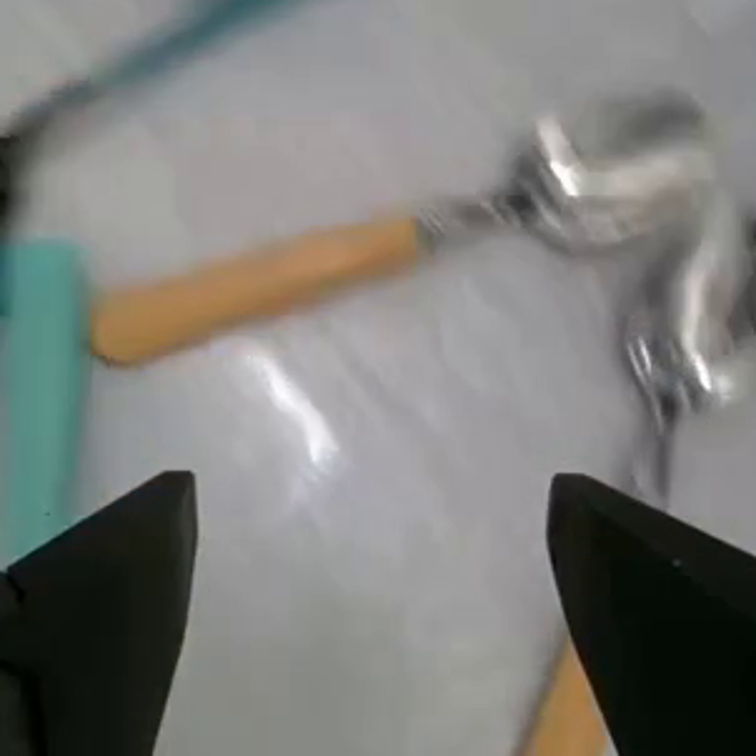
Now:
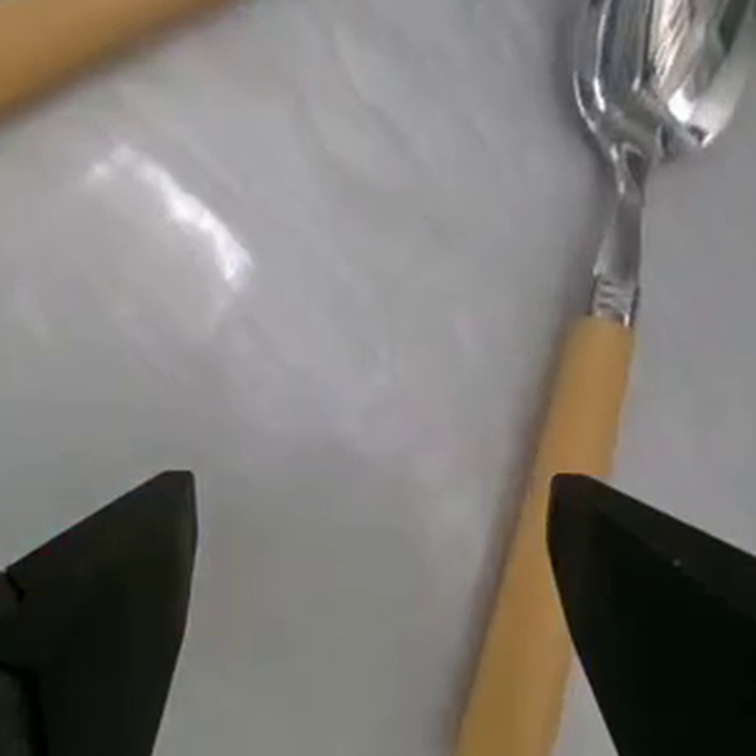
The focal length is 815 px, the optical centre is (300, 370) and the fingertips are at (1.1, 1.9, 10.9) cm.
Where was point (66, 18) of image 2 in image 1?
[295, 269]
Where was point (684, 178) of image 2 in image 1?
[708, 428]
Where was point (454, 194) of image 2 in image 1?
[538, 416]
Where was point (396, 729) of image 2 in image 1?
out of view
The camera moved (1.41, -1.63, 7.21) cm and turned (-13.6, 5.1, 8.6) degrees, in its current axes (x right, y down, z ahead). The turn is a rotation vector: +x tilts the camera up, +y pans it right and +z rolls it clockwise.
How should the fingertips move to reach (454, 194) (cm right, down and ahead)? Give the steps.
Same point in image 1: (538, 416)
Lens distortion: small
With the camera's turn undone = (538, 416) rotated by (13.6, -5.1, -8.6) degrees = (454, 192)
Shift in y = 192 - 194 = -2 px, too small to triangulate
Depth: about 17.1 cm
Right of the camera = (x - centre x) * depth / focal length = (454 - 300) * 17.1 / 815 = 3.2 cm
Down from the camera = (y - centre y) * depth / focal length = (194 - 370) * 17.1 / 815 = -3.7 cm
Offset = (right, down, depth) - fingertips = (3.2, -3.7, 17.1) - (1.1, 1.9, 10.9) = (2.1, -5.6, 6.2) cm
Between the fingers? no
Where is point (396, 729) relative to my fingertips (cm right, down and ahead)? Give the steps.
Same point in image 1: out of view, so can't triangulate
Depth: about 16.5 cm
Right of the camera = (x - centre x) * depth / focal length = (396 - 300) * 16.5 / 815 = 1.9 cm
Down from the camera = (y - centre y) * depth / focal length = (729 - 370) * 16.5 / 815 = 7.3 cm
Offset = (right, down, depth) - fingertips = (1.9, 7.3, 16.5) - (1.1, 1.9, 10.9) = (0.8, 5.4, 5.6) cm
Between the fingers? no
